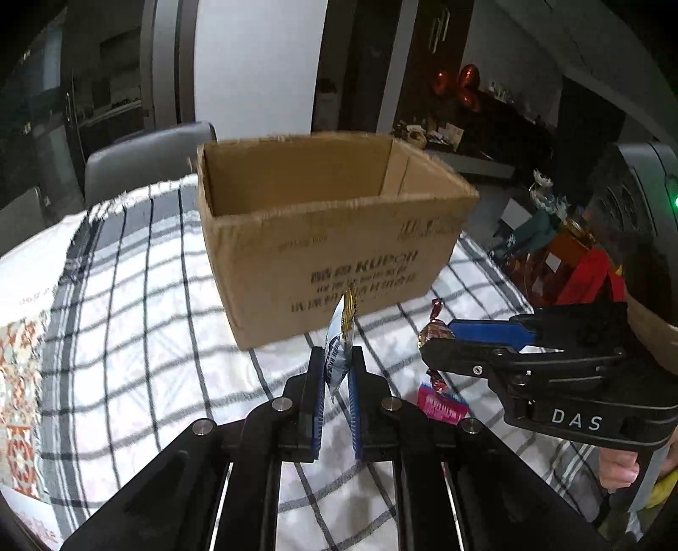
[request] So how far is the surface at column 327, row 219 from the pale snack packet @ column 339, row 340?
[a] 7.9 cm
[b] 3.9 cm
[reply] [a]
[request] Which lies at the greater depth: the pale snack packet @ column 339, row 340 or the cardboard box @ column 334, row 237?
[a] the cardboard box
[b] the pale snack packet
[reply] [a]
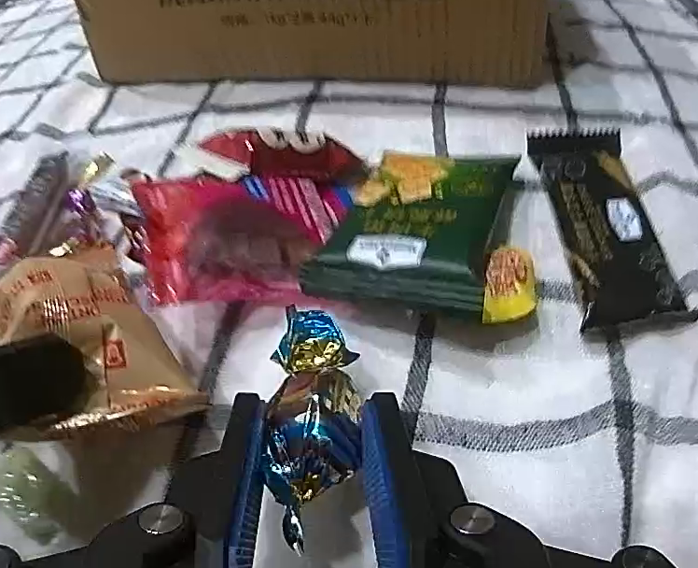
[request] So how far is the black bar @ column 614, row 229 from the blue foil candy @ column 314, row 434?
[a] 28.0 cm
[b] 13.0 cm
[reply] [b]
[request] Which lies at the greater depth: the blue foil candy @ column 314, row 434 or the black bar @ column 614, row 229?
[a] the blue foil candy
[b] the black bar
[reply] [b]
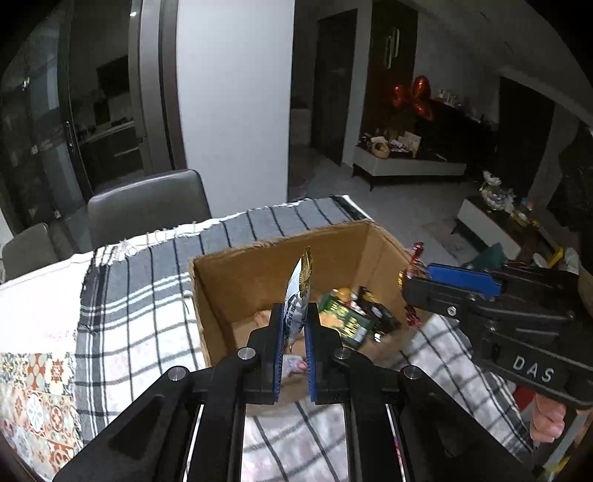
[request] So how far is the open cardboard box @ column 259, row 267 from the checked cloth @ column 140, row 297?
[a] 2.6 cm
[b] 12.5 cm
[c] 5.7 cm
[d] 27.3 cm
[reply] [d]
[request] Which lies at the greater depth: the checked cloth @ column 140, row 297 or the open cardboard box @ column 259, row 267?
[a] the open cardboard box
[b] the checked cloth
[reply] [b]
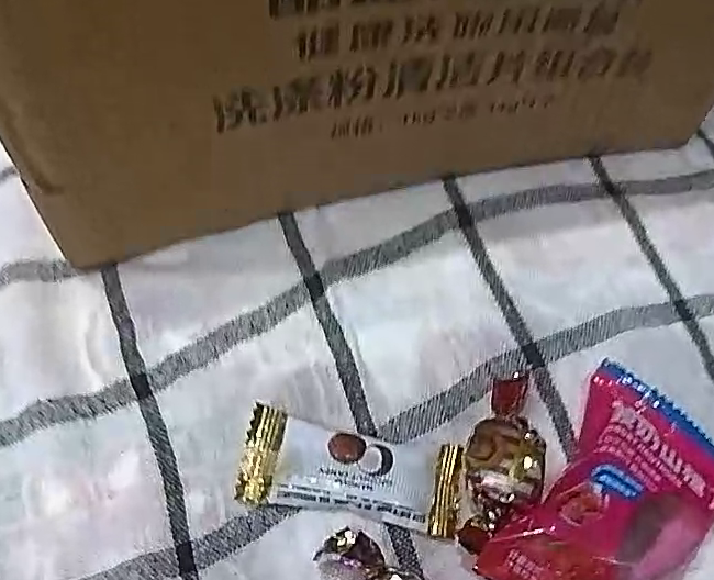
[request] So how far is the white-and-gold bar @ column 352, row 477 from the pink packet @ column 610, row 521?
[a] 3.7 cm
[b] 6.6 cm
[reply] [b]
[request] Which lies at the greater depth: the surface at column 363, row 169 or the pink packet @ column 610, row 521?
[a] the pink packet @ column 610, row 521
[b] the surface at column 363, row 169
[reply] [b]
